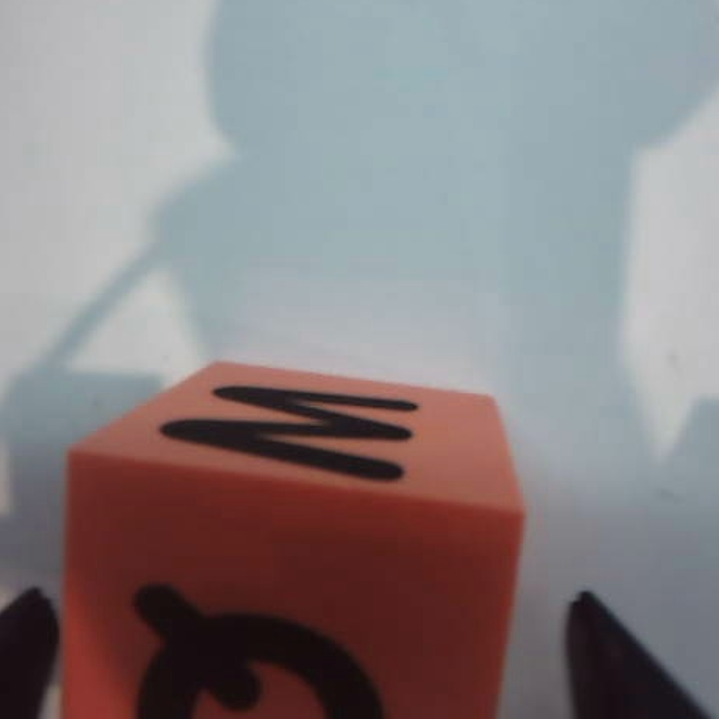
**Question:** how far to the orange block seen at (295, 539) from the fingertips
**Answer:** 2.0 cm

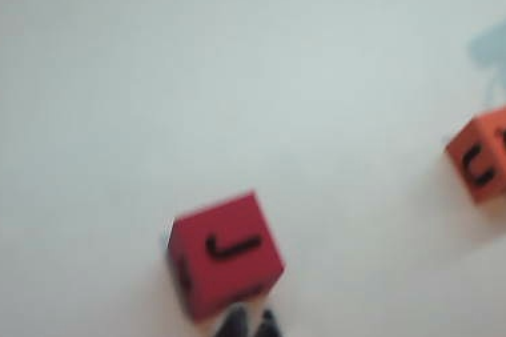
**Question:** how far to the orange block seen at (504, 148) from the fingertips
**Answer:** 38.0 cm

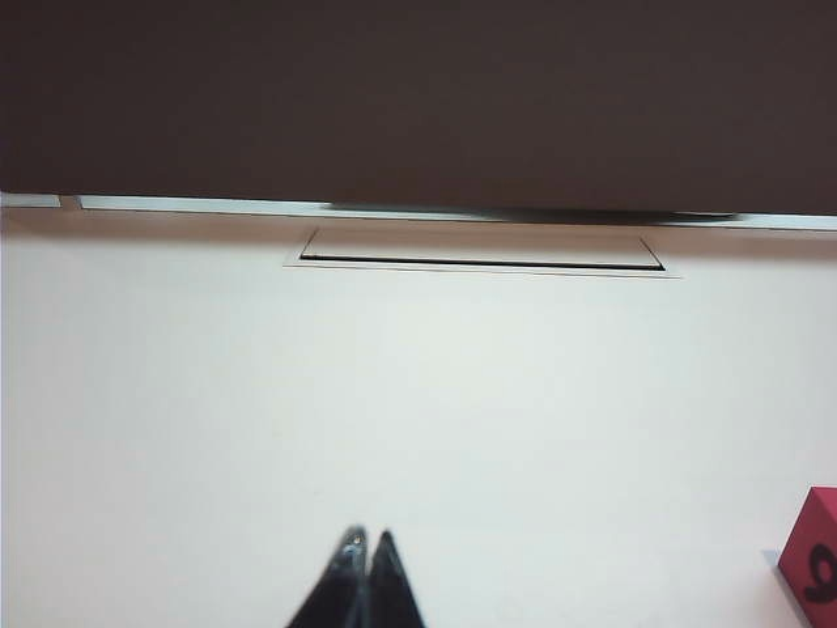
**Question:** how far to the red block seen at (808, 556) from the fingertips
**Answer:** 26.0 cm

